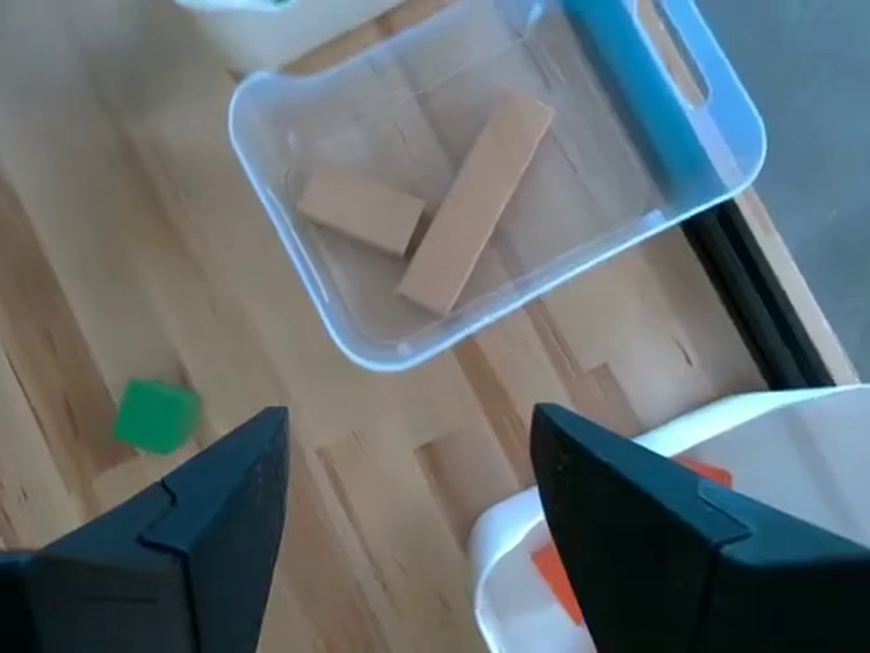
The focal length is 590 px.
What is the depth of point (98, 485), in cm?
31.8
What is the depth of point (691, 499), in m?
0.07
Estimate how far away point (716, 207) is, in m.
0.30
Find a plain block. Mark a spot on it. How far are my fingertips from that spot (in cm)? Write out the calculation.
Where the fingertips would meet: at (416, 428), depth ~ 10.9 cm
Plain block: at (508, 138), depth ~ 30.3 cm
Ahead = object depth - fingertip depth = 30.3 - 10.9 = 19.4 cm
Right of the fingertips ~ 6.6 cm
Down from the fingertips ~ -11.6 cm
Straight-line distance = sqrt(ahead**2 + right**2 + down**2) = sqrt(19.4**2 + 6.6**2 + (-11.6)**2) = 23.5 cm
